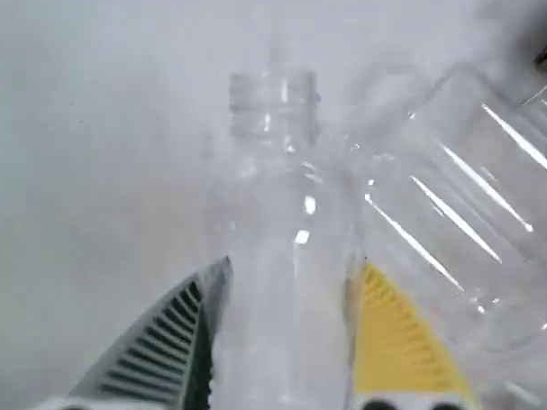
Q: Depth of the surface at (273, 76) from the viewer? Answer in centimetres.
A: 22.0cm
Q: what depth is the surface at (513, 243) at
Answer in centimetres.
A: 20.5cm
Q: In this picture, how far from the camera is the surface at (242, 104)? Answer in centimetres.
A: 21.2cm
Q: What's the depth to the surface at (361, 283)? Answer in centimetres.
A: 11.7cm
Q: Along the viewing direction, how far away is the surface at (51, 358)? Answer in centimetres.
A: 19.0cm
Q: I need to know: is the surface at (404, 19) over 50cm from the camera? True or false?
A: false
